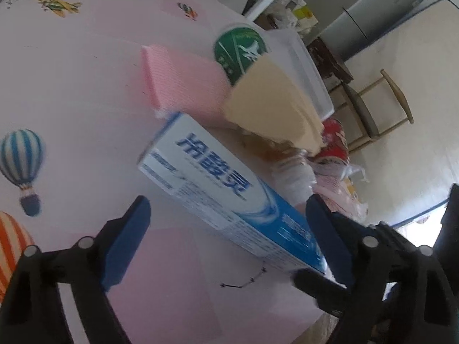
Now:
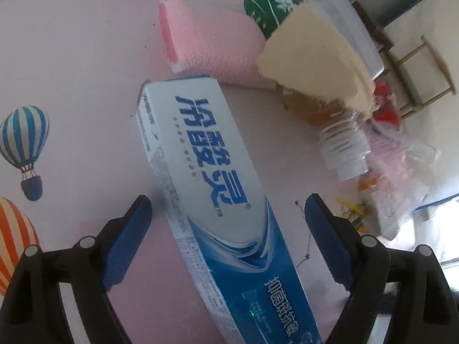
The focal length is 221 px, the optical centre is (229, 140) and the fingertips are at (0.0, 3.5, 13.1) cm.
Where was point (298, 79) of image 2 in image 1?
[255, 123]
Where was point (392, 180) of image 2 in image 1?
[339, 204]
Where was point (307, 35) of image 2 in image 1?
[265, 84]
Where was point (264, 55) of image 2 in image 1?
[229, 102]
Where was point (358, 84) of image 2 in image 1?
[306, 126]
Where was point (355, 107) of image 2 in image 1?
[303, 146]
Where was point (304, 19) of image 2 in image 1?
[264, 69]
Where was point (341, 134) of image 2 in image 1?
[290, 168]
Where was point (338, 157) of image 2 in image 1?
[288, 187]
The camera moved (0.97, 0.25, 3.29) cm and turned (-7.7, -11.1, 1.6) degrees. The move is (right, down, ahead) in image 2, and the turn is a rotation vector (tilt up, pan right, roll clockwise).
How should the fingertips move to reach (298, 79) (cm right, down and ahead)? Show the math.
In image 1: (255, 123)
Lens distortion: too large to triangulate
Depth ≈ 14.4 cm
Right of the camera ≈ 4.7 cm
Down from the camera ≈ -4.3 cm
Offset = (right, down, depth) − fingertips = (4.7, -4.3, 14.4) − (0.0, 3.5, 13.1) = (4.7, -7.8, 1.3) cm
Between the fingers? no
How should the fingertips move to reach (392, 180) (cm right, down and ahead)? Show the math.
In image 1: (339, 204)
Lens distortion: too large to triangulate
Depth ≈ 18.0 cm
Right of the camera ≈ 16.7 cm
Down from the camera ≈ 4.1 cm
Offset = (right, down, depth) − fingertips = (16.7, 4.1, 18.0) − (0.0, 3.5, 13.1) = (16.7, 0.6, 4.9) cm
Between the fingers? no
